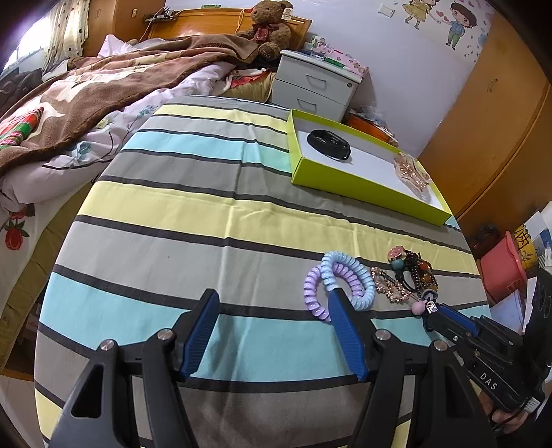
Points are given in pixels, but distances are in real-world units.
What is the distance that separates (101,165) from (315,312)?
1.558 feet

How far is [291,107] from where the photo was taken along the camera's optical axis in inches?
36.64

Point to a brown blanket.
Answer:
(104, 90)

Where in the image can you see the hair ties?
(340, 284)

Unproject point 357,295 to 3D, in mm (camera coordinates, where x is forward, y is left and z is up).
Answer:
(158, -68, -47)

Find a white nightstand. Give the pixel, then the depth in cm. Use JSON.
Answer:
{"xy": [317, 86], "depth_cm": 80.4}

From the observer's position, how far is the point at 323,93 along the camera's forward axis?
0.823 m

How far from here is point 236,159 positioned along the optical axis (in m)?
0.223

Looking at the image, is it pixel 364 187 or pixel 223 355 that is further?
pixel 364 187

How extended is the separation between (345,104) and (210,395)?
43.18 inches

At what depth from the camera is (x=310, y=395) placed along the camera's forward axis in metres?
0.110

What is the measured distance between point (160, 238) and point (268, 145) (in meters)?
0.180

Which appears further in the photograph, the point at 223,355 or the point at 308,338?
the point at 308,338

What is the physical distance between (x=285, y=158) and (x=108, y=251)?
0.218 m

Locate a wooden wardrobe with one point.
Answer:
[500, 114]

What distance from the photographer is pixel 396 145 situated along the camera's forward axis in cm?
105.5

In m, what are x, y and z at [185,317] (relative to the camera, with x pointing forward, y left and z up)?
(0.086, 0.040, -0.037)

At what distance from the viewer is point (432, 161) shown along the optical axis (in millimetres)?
944

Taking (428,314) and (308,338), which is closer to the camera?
(308,338)

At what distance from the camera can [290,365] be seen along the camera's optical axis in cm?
12.1

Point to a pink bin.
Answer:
[504,269]

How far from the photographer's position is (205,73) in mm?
531
